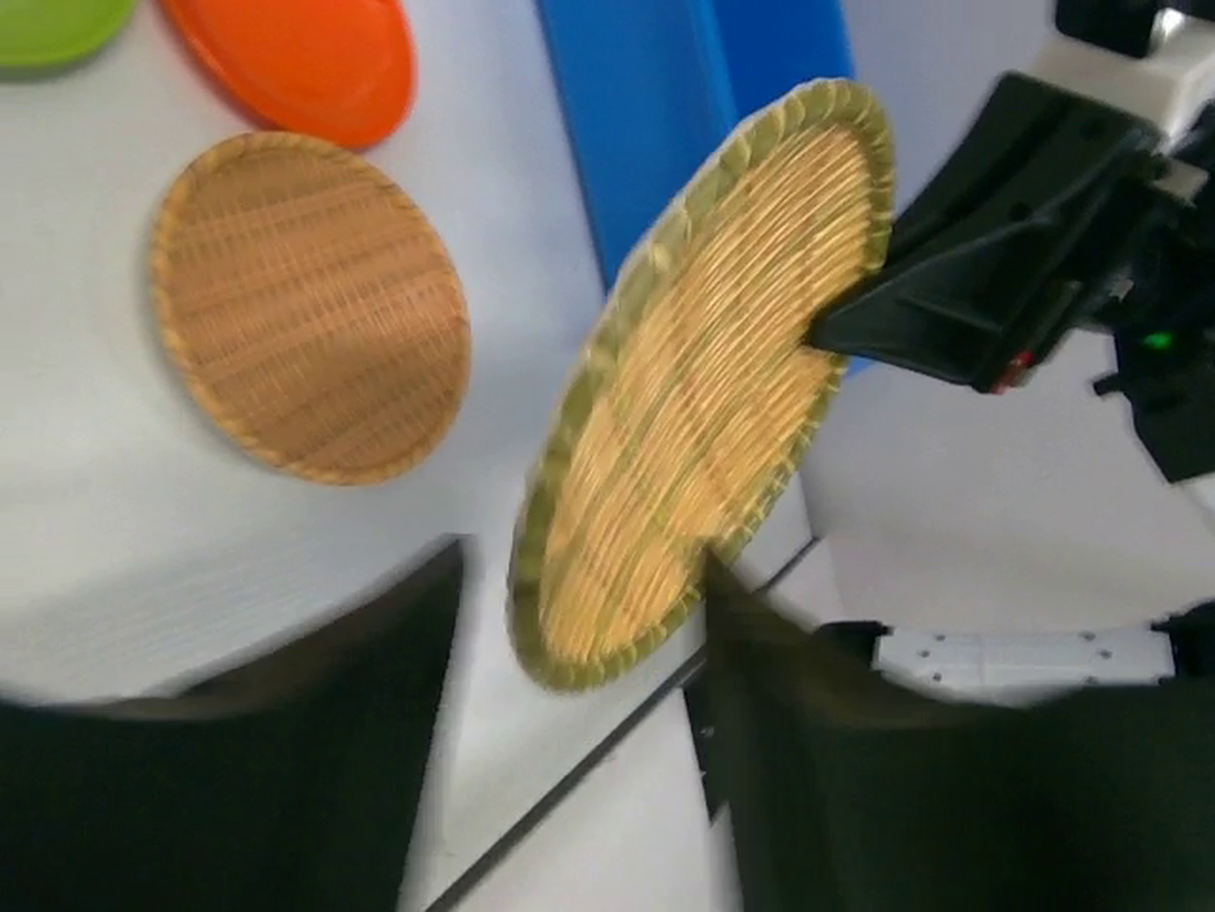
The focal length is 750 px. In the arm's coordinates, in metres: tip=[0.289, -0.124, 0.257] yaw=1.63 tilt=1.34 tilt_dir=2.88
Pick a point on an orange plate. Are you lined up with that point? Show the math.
Orange plate: at (323, 67)
Going straight down, the gripper lands at: (512, 554)
Offset right in the image: about 0.049 m (measured in the arm's xy plane; from this camera angle, the point appears left of the landing spot)
Offset up in the image: about 0.293 m
Image right, in the arm's axes = (cos(yaw), sin(yaw)) = (cos(1.63), sin(1.63)) = (-0.059, 0.998)
Image up, in the arm's axes = (-sin(yaw), cos(yaw)) = (-0.998, -0.059)
Move = offset right * image right + offset up * image up = 0.049 * (-0.059, 0.998) + 0.293 * (-0.998, -0.059) = (-0.295, 0.032) m
Goal = tip + move = (0.289, -0.124) + (-0.295, 0.032) = (-0.006, -0.092) m
Distance to move = sqrt((-0.295)^2 + 0.032^2) = 0.297 m
Lined up (within 0.02 m)? 0.297 >= 0.02, so no
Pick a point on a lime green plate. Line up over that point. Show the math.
Lime green plate: at (44, 33)
Going straight down, the gripper lands at: (512, 554)
Offset right in the image: about -0.064 m
Offset up in the image: about 0.216 m
Image right, in the arm's axes = (cos(yaw), sin(yaw)) = (cos(1.63), sin(1.63)) = (-0.059, 0.998)
Image up, in the arm's axes = (-sin(yaw), cos(yaw)) = (-0.998, -0.059)
Move = offset right * image right + offset up * image up = -0.064 * (-0.059, 0.998) + 0.216 * (-0.998, -0.059) = (-0.212, -0.077) m
Goal = tip + move = (0.289, -0.124) + (-0.212, -0.077) = (0.077, -0.201) m
Distance to move = sqrt((-0.212)^2 + (-0.077)^2) = 0.226 m
Lined up already (within 0.02 m)? 0.226 >= 0.02, so no
